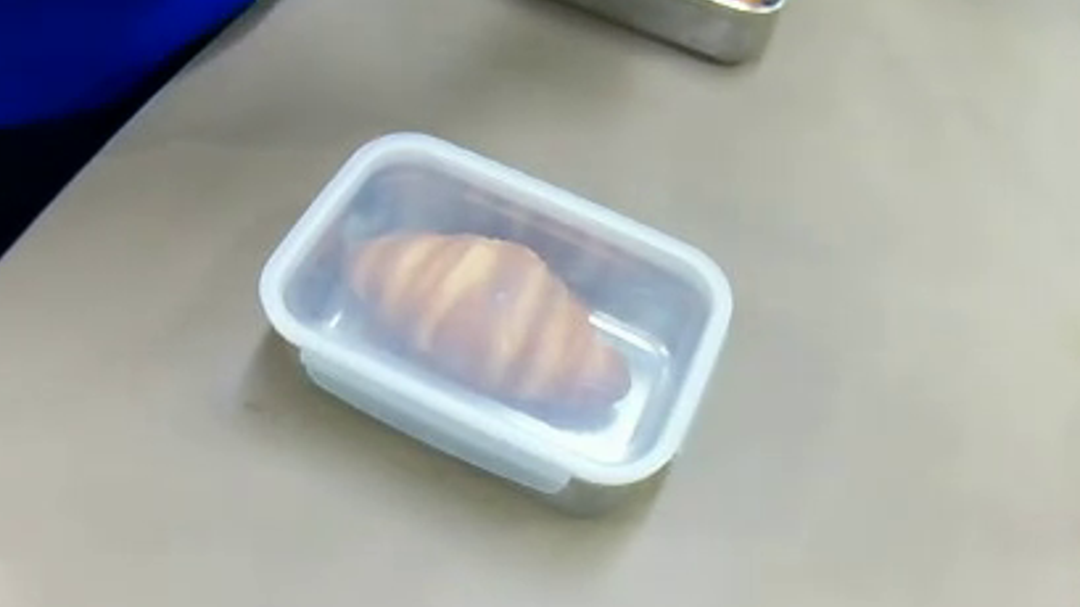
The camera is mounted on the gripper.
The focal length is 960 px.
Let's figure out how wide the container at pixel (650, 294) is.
5.3 in.

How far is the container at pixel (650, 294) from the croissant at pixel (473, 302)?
3.4 in.

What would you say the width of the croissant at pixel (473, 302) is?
2.7 in.

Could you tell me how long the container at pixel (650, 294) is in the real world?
7.6 in.

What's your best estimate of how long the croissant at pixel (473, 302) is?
5.6 in.

